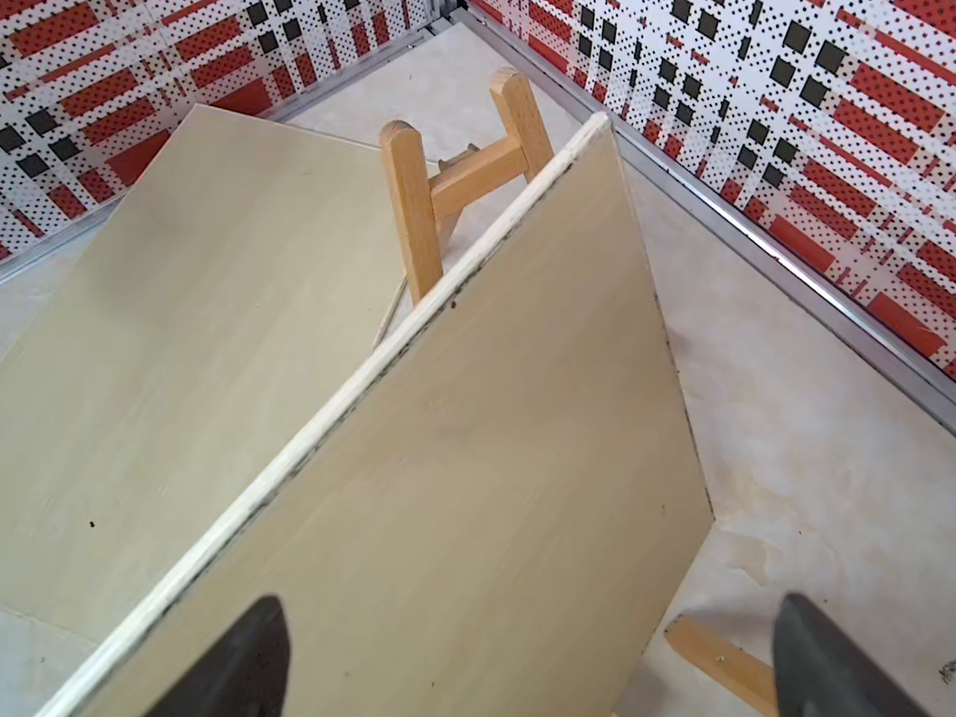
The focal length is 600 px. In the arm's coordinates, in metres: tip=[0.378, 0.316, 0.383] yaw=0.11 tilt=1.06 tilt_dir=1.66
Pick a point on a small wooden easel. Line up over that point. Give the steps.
Small wooden easel: pixel (428, 198)
Spot straight below the gripper: (505, 697)
Offset right in the image: about -0.048 m
Offset up in the image: about 0.219 m
Image right, in the arm's axes = (cos(yaw), sin(yaw)) = (cos(0.11), sin(0.11)) = (0.994, 0.110)
Image up, in the arm's axes = (-sin(yaw), cos(yaw)) = (-0.110, 0.994)
Move = offset right * image right + offset up * image up = -0.048 * (0.994, 0.110) + 0.219 * (-0.110, 0.994) = (-0.072, 0.212) m
New position = tip + move = (0.378, 0.316) + (-0.072, 0.212) = (0.306, 0.528) m
Length of the move = sqrt((-0.072)^2 + 0.212^2) = 0.224 m
Lined up before moving (within 0.02 m)? 0.224 >= 0.02, so no
